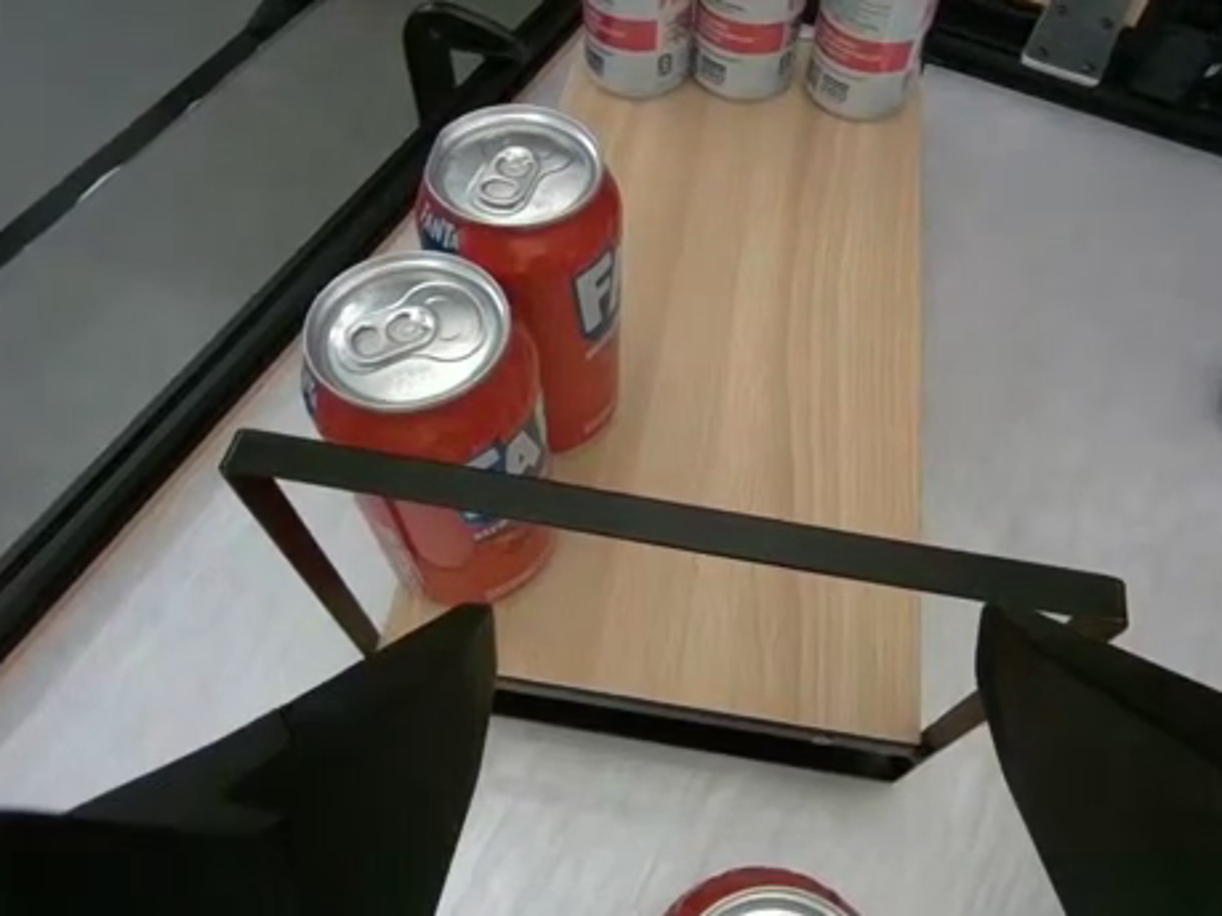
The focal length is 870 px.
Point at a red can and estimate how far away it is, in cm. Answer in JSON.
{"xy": [520, 211], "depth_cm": 24.9}
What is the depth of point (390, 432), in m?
0.218
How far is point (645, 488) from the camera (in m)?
0.345
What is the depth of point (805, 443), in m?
0.360
